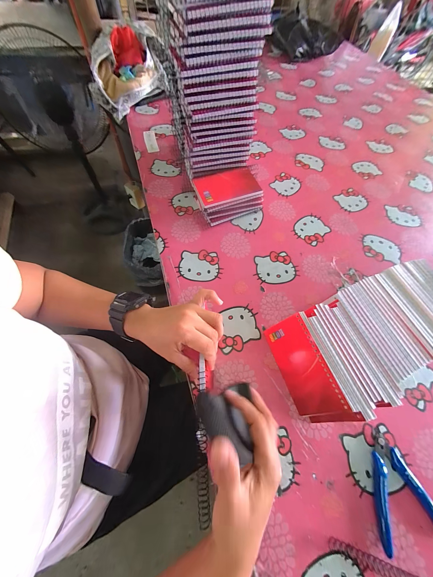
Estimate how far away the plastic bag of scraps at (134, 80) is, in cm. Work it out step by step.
Edge pixels: (118, 21), (119, 123)
Physical size ≈ 32.9 cm
Size in pixels = √((119 − 118)² + (123 − 21)²) = 102 px
Focal length ≈ 200 px
Distance from the camera = focal length × physical size / size in pixels = 200 × 32.9 / 102 = 64.5 cm
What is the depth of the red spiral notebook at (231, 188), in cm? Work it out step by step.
Edge pixels: (196, 194), (257, 181)
Physical size ≈ 13.4 cm
Size in pixels = √((257 − 196)² + (194 − 181)²) = 62 px
Distance from the camera = focal length × physical size / size in pixels = 200 × 13.4 / 62 = 43.2 cm
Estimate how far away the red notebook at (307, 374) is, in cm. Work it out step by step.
Edge pixels: (277, 323), (338, 421)
Physical size ≈ 16.8 cm
Size in pixels = √((338 − 277)² + (421 − 323)²) = 115 px
Distance from the camera = focal length × physical size / size in pixels = 200 × 16.8 / 115 = 29.2 cm
